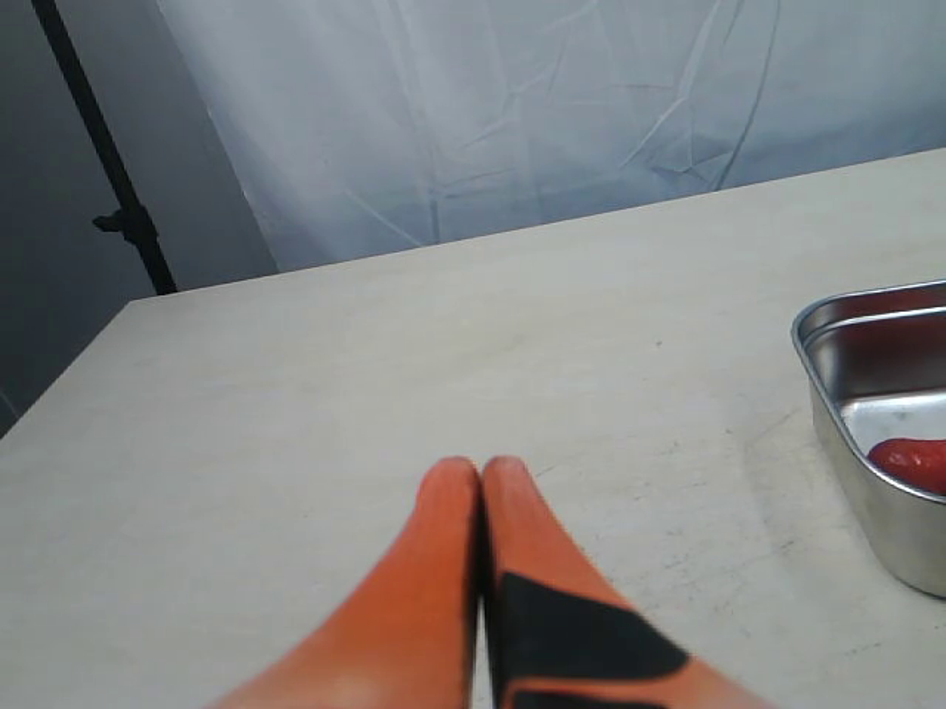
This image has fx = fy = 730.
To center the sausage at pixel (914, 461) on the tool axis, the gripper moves 19.6cm to the right and 10.3cm down.
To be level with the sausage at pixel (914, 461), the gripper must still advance 18.5cm.
